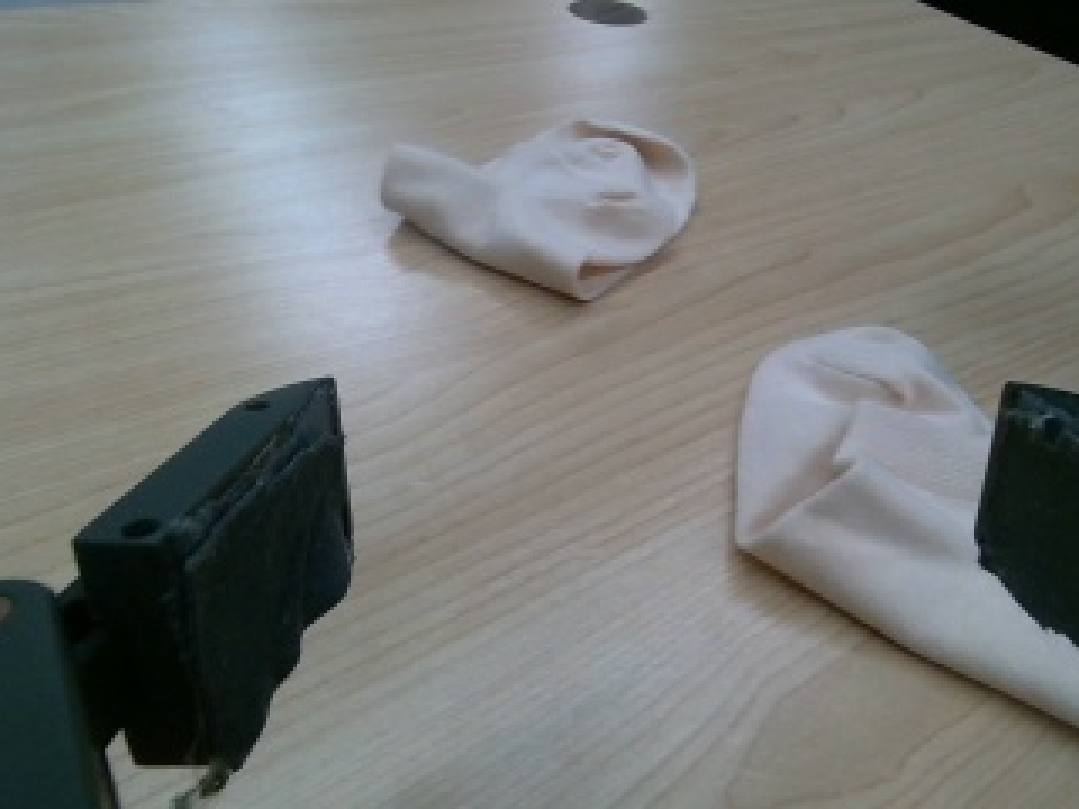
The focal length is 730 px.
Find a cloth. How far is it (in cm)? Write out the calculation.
Position in the image: (578, 203)
Edges: (392, 210), (689, 210)
Apparent span = 689 − 392 = 297 px
Actual span ≈ 10.9 cm
Depth = focal length × actual span ÷ apparent span = 730 × 10.9 ÷ 297 = 26.8 cm
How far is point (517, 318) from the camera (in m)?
0.23
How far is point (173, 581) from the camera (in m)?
0.06
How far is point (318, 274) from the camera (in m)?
0.23
